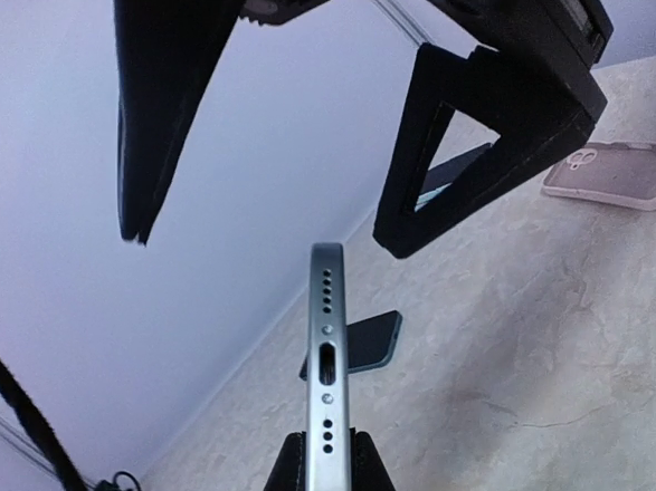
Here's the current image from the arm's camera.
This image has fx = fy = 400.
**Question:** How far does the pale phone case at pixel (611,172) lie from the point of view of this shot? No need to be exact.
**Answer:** 31 centimeters, roughly.

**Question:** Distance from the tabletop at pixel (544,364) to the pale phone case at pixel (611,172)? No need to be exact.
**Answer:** My estimate is 20 centimeters.

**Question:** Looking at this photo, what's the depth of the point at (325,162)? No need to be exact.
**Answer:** Looks like 74 centimeters.

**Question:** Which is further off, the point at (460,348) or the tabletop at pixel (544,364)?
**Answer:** Looks like the point at (460,348).

